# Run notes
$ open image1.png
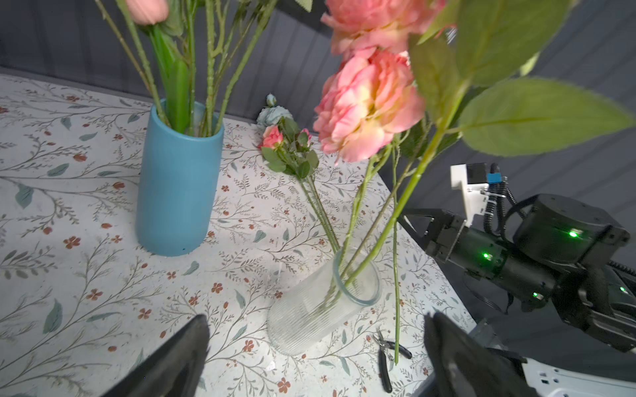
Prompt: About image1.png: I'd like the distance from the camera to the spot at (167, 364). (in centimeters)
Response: 6.9

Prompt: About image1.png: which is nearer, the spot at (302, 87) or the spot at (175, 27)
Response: spot at (175, 27)

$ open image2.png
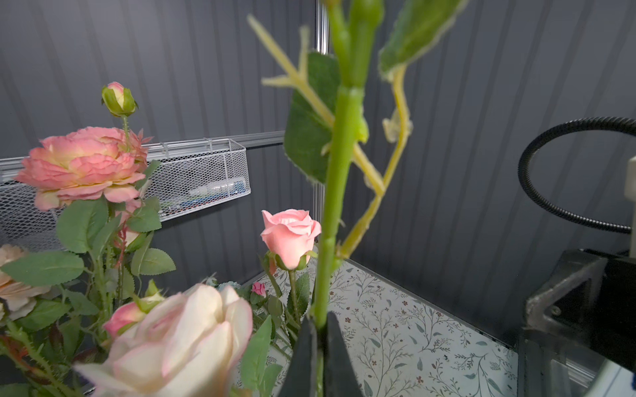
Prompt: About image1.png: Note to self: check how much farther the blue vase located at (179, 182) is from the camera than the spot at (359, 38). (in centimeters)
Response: 11.7

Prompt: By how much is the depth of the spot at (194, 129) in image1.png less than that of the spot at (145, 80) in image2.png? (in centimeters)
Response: 18.9

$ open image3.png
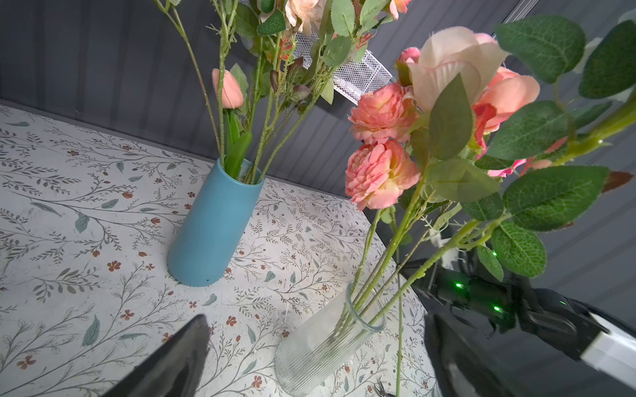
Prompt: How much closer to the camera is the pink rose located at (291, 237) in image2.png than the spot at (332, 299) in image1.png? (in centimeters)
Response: 4.1

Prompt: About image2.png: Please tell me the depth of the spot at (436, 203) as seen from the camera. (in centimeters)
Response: 65.9

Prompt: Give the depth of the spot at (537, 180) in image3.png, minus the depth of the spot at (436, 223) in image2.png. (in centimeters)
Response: -52.5

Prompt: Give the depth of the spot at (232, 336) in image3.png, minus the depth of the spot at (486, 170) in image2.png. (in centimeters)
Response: -19.0

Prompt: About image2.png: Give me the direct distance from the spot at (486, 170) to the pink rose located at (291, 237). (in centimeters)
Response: 57.6

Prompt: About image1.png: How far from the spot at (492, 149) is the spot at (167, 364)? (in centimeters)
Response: 15.6

